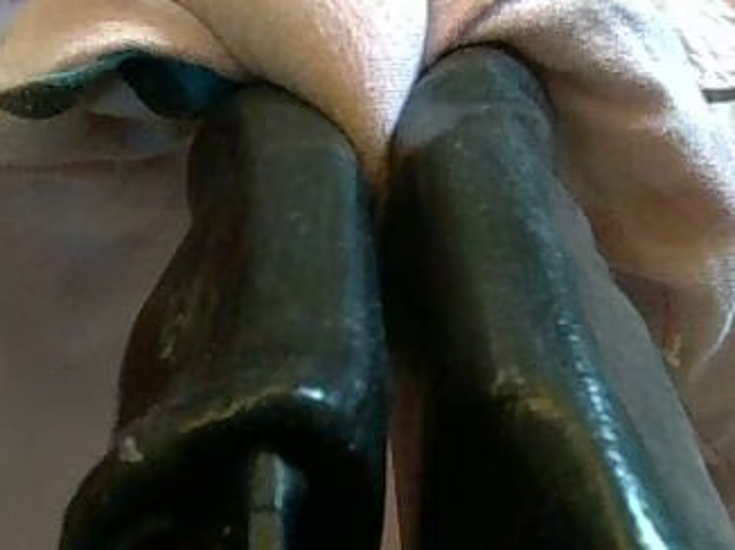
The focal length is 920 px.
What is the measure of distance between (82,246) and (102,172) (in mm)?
11

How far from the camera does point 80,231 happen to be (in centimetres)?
10.1

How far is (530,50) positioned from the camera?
91 millimetres

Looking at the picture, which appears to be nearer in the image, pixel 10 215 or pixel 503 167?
pixel 503 167

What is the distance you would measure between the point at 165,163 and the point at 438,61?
1.25 inches

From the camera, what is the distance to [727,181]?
0.334 feet

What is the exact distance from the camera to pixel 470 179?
71mm

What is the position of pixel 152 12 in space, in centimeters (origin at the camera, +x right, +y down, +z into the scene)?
(-2.0, -2.4, 8.2)

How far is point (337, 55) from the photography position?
75mm

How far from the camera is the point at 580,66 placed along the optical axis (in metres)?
0.093

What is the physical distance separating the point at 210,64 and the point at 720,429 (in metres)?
0.087

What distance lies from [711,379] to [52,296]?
0.272ft

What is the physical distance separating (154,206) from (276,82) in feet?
0.097

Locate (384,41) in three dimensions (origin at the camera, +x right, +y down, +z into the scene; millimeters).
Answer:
(1, -20, 77)

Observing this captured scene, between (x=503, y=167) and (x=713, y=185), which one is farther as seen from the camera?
(x=713, y=185)

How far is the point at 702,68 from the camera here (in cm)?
56.8

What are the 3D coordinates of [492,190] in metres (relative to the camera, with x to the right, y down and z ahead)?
(0.009, -0.007, 0.070)

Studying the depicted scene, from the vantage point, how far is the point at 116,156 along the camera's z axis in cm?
9.4

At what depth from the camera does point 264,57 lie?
0.255 ft

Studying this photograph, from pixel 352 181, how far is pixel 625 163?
0.140ft
